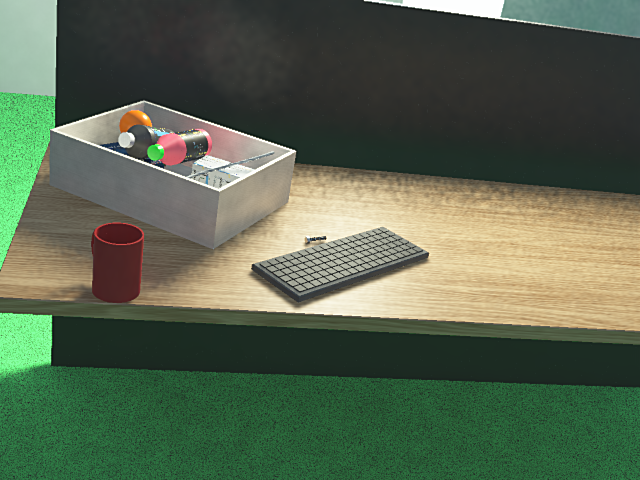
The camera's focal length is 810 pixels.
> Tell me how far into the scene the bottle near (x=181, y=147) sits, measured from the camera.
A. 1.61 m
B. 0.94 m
A. 1.61 m
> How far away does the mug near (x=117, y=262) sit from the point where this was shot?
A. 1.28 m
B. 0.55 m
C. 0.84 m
A. 1.28 m
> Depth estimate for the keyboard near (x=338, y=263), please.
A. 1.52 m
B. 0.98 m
A. 1.52 m
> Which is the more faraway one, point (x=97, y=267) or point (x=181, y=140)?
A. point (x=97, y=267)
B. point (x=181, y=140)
B. point (x=181, y=140)
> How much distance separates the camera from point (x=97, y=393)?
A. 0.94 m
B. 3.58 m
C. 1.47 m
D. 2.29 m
D. 2.29 m
